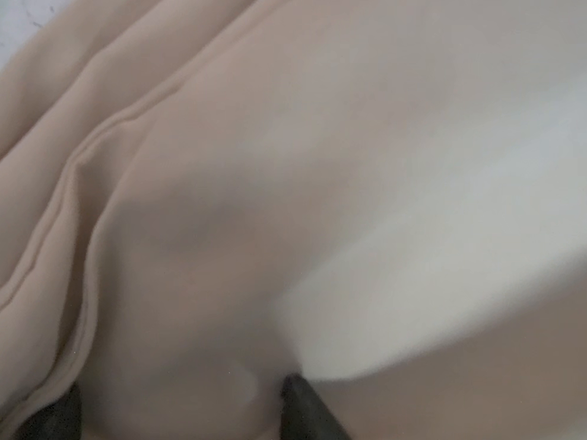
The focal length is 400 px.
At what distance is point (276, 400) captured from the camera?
0.314ft

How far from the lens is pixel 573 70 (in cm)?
8.4

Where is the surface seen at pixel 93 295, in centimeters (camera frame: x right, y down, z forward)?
(-4.3, 1.5, 8.0)

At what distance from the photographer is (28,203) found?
0.07 m

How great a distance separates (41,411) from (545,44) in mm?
116

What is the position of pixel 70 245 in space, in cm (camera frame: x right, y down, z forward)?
(-4.7, 0.6, 7.7)

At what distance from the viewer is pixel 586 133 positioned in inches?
3.47

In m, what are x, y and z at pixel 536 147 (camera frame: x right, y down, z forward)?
(0.043, -0.013, 0.088)

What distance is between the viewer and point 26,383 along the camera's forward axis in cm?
7.1

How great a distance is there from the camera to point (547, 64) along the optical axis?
84 mm

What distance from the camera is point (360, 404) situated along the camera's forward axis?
3.92 inches

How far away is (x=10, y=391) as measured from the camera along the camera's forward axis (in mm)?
69

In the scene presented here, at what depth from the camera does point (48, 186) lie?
7.5 centimetres
